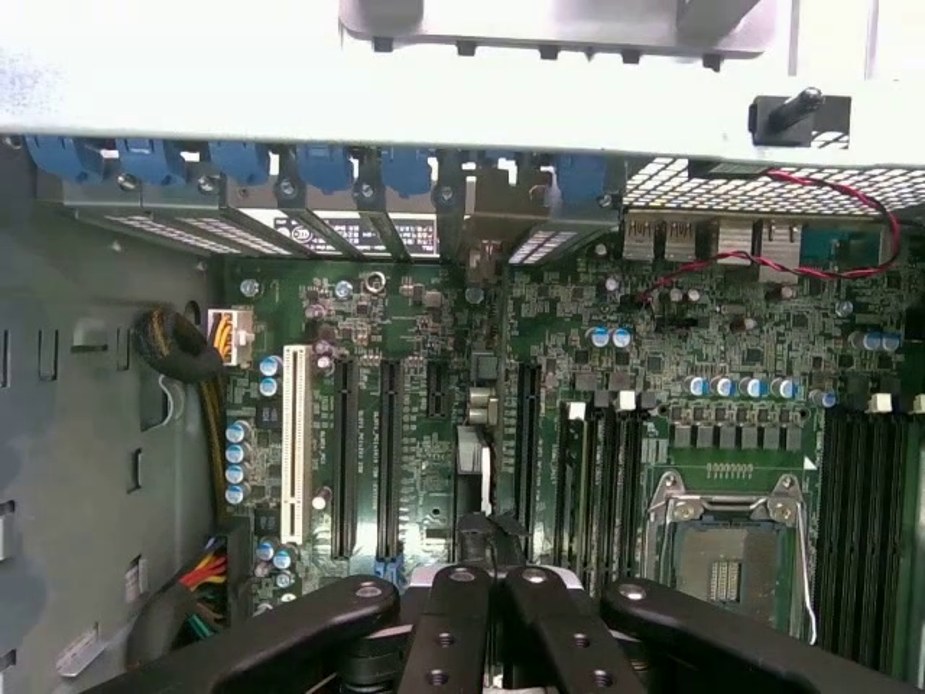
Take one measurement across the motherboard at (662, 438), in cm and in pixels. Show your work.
True size ~ 31.2 cm
Edges: (229, 399), (906, 461)
Size in the image = sqrt((906 - 229)**2 + (461 - 399)**2) = 680 px
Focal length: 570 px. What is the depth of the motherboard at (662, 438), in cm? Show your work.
Depth = focal length * true size / size in the image = 570 * 31.2 / 680 = 26.2 cm
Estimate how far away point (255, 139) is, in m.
0.104
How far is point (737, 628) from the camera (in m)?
0.089
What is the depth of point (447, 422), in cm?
25.7
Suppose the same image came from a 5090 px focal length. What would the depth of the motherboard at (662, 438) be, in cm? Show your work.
Depth = focal length * true size / size in the image = 5090 * 31.2 / 680 = 233.5 cm
